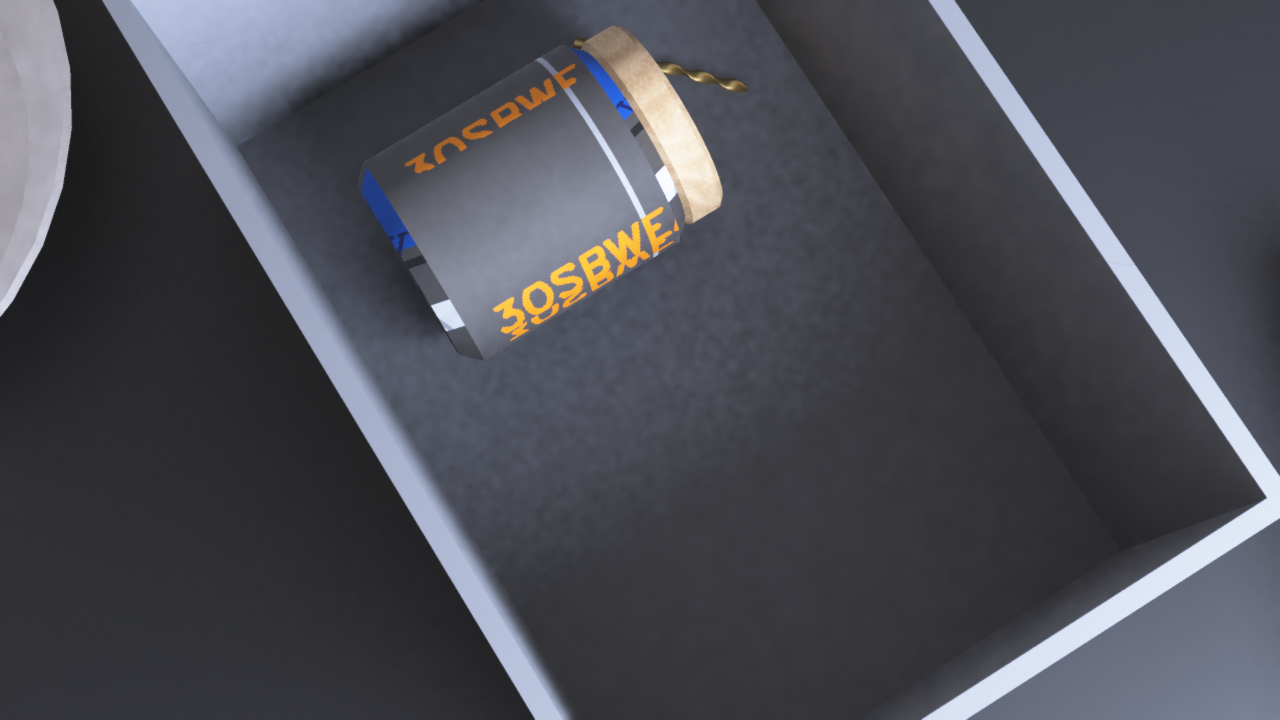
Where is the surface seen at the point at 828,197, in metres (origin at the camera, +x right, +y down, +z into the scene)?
(0.067, -0.058, 0.716)

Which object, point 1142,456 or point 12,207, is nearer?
point 1142,456

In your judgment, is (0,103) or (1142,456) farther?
(0,103)

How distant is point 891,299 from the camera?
2.326 ft

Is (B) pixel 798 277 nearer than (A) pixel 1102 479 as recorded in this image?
No

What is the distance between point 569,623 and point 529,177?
0.518 ft

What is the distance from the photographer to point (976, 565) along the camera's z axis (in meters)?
0.692

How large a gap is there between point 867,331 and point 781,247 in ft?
0.140

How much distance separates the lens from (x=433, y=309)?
2.115 feet

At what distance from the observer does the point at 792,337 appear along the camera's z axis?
70.7cm

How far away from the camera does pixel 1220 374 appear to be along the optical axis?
0.707 m

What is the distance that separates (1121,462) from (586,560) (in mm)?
185

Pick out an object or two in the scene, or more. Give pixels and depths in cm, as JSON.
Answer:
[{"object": "jar", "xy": [542, 190], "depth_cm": 63.8}]

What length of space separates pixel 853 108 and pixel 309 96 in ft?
0.636

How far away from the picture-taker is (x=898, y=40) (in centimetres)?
59.9

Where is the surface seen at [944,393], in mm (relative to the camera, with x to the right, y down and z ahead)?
(107, 12, 703)

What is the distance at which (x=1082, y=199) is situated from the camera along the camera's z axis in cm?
54.3

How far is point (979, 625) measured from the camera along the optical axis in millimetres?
689
